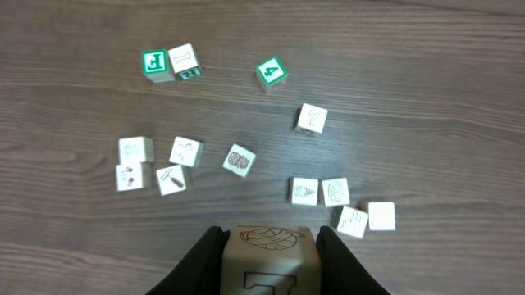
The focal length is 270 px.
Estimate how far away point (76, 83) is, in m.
0.355
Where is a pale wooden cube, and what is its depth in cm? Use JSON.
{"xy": [271, 255], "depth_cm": 7.8}
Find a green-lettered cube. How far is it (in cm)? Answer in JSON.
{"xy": [272, 74], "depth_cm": 32.4}
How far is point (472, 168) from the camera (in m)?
0.343
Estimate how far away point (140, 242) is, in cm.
33.6
